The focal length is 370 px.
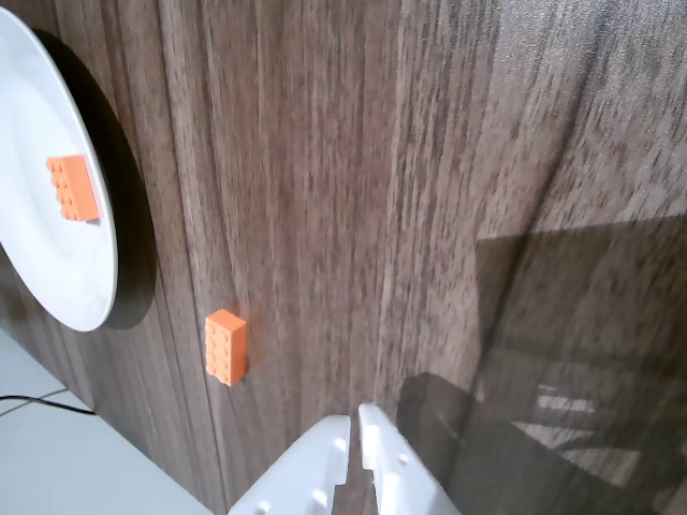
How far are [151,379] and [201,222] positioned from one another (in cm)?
15.3

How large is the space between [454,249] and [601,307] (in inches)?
1.53

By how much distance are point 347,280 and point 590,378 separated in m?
0.078

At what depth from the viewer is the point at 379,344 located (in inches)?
5.56

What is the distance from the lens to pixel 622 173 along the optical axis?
0.276 ft

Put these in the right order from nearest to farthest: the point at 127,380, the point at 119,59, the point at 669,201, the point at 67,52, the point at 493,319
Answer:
the point at 669,201 → the point at 493,319 → the point at 119,59 → the point at 67,52 → the point at 127,380

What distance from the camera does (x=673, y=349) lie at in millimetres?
89

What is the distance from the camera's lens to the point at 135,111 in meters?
0.181

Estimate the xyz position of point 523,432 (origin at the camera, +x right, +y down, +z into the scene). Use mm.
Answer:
(66, 48, 119)

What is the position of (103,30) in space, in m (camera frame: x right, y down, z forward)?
(-0.099, -0.117, 0.175)

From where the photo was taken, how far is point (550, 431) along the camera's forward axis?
0.113 metres

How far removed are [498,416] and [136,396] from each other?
280mm

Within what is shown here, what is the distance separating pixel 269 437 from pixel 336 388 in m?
0.070

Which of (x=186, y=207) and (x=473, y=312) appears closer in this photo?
(x=473, y=312)

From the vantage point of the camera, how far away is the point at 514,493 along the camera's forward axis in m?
0.128

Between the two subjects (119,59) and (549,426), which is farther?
(119,59)

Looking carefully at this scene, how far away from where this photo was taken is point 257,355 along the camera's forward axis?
190mm

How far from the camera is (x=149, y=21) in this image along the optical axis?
0.510 ft

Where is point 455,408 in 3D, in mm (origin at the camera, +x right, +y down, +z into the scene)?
(50, 45, 130)

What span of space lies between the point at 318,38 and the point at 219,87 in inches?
1.91

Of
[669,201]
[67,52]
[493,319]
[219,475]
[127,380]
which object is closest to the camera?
[669,201]

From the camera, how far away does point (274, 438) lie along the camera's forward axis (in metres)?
0.207

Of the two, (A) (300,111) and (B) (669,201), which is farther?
(A) (300,111)
